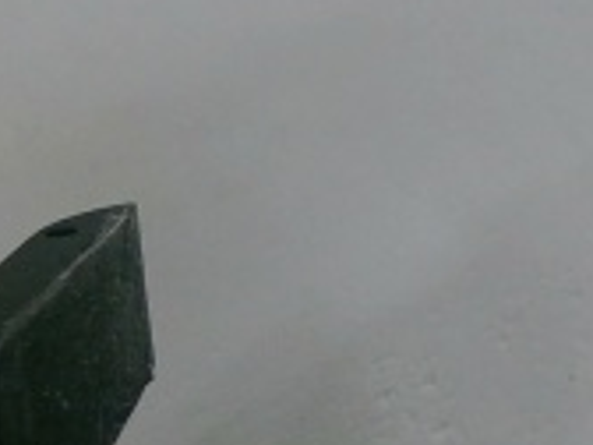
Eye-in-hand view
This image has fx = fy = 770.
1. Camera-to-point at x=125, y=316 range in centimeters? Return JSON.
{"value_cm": 10.0}
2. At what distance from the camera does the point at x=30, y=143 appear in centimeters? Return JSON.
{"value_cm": 17.2}
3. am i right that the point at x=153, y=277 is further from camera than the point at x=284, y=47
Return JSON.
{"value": false}
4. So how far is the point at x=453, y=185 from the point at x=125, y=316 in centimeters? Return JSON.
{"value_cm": 9.1}
